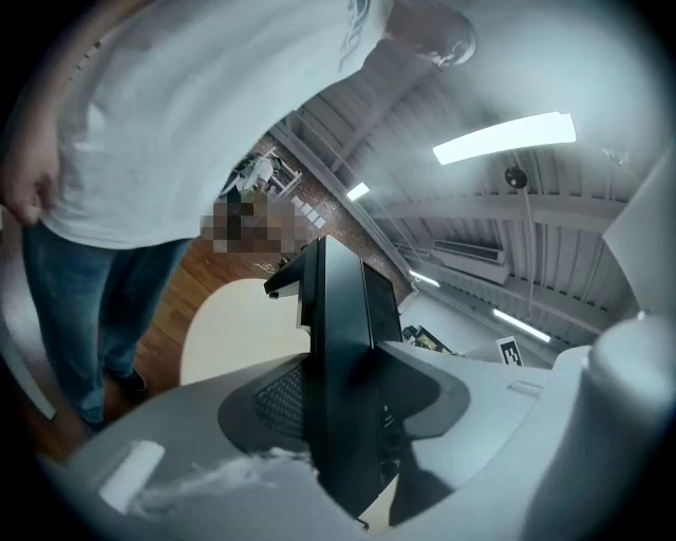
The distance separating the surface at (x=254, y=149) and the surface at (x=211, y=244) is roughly 3.3 m.
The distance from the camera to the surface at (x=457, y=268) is 2.9 m.
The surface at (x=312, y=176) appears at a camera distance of 4.1 m.
